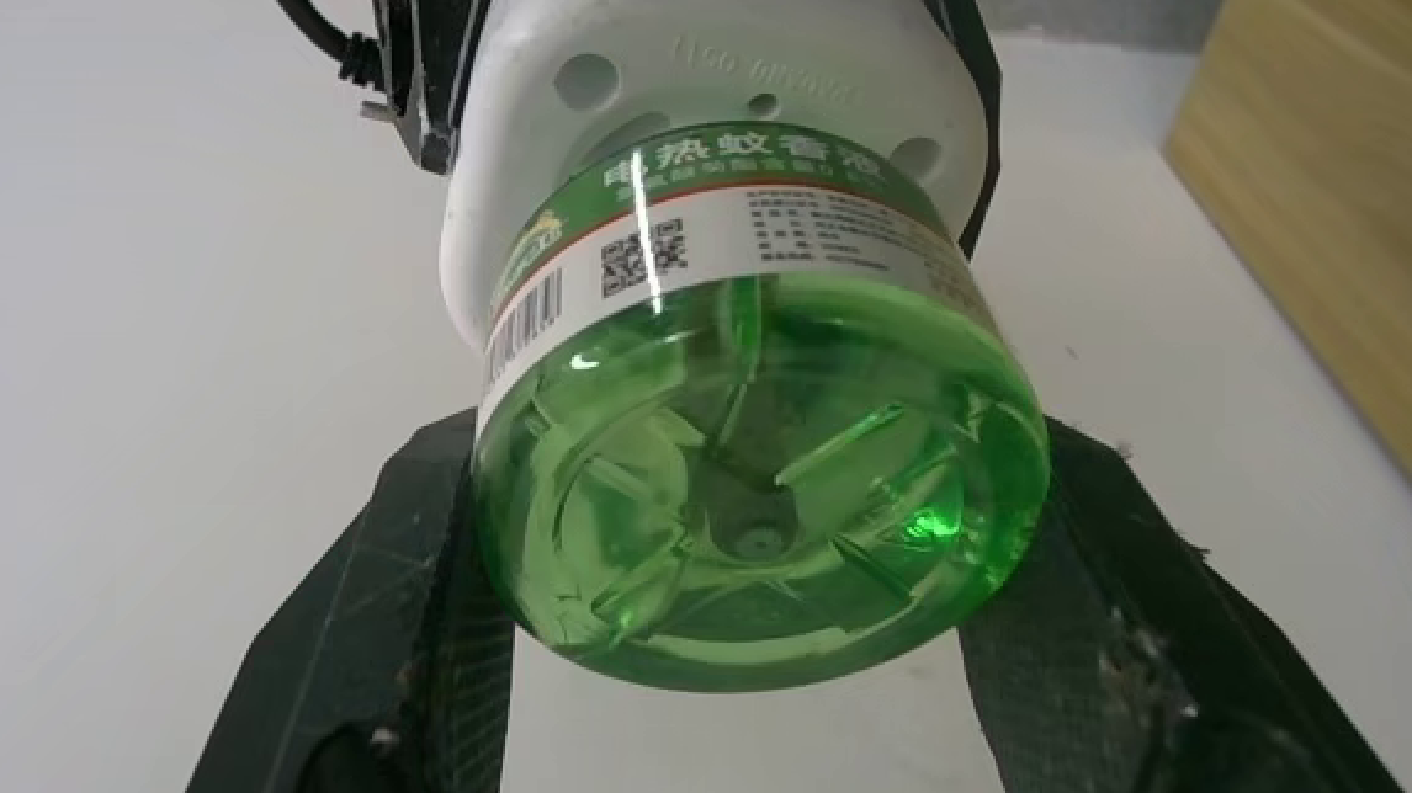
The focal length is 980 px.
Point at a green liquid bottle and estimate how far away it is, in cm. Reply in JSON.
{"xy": [760, 456], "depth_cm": 7.0}
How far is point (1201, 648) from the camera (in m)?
0.06
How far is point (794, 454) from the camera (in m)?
0.07
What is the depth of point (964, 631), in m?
0.08
